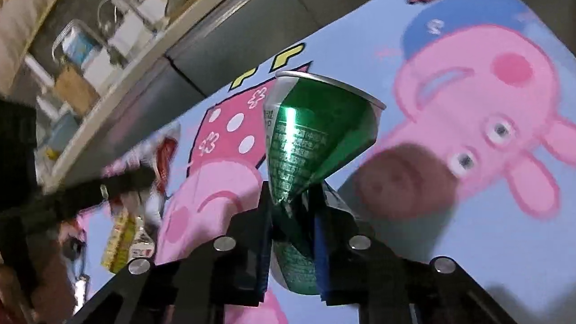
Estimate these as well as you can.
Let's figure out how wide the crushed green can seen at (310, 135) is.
About 0.037 metres.

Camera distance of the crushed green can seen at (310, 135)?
It's 0.099 metres away.

